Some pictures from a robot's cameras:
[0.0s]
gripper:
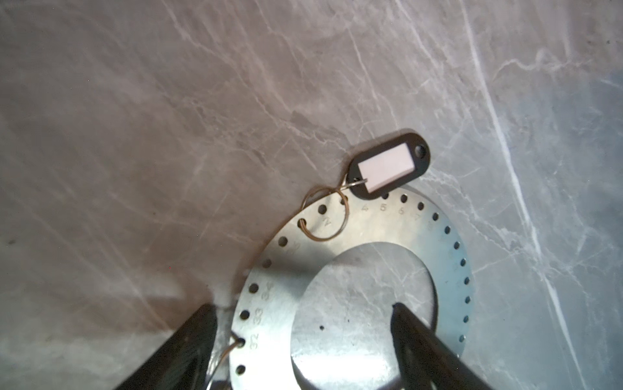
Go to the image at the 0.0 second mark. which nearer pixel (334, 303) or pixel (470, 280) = pixel (334, 303)
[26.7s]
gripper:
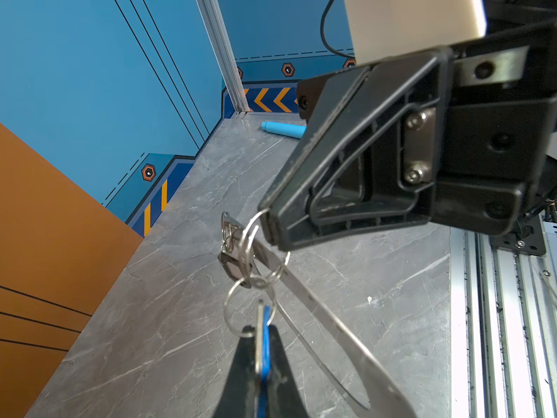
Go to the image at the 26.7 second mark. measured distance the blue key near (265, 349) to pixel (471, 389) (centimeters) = 46
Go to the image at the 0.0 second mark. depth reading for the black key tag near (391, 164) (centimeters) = 11
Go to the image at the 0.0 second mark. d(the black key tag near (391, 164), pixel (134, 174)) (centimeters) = 11
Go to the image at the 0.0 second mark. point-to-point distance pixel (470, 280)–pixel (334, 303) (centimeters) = 9
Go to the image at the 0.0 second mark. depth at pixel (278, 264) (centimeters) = 10
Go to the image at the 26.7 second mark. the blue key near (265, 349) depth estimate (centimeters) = 8
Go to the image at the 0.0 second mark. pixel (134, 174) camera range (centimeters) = 9
